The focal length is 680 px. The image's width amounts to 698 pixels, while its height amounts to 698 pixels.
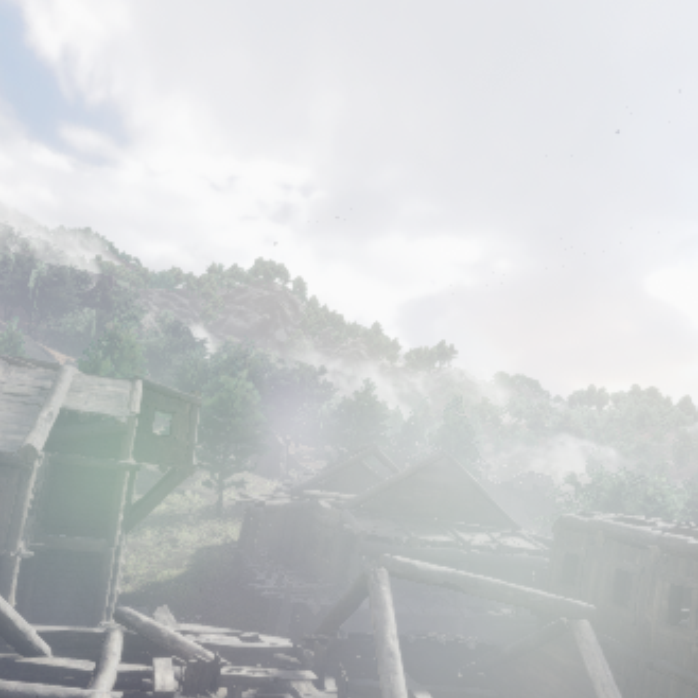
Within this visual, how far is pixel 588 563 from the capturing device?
18320mm

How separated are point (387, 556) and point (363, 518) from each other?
1371 centimetres

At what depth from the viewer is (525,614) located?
26.6 meters

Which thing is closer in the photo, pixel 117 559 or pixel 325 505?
pixel 117 559

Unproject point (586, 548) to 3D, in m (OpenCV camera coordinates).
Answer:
(6.88, 5.91, 18.57)

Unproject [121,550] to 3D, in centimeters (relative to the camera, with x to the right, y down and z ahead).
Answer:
(-829, 776, 2553)

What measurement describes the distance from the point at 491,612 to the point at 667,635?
12.4 meters

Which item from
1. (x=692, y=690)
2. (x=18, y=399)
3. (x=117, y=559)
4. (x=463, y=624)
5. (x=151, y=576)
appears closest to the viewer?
(x=692, y=690)

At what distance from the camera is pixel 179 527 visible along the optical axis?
40.1 meters

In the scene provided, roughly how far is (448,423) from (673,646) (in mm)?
33572

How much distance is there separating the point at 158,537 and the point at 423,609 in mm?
18142

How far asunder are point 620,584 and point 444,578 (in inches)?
244

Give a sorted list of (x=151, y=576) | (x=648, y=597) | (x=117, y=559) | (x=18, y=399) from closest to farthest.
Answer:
(x=648, y=597) → (x=18, y=399) → (x=117, y=559) → (x=151, y=576)

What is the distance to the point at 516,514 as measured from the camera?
72.8 meters

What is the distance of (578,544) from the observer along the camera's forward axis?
18999mm

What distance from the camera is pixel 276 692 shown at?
13.7m

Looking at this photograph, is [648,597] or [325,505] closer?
[648,597]

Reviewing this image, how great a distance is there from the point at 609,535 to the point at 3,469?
1758cm

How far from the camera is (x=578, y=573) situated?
18577mm

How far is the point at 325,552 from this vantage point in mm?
28450

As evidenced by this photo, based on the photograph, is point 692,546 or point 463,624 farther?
point 463,624

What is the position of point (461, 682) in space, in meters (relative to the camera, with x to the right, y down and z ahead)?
(3.20, 9.49, 18.11)

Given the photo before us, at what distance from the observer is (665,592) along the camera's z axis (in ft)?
50.0
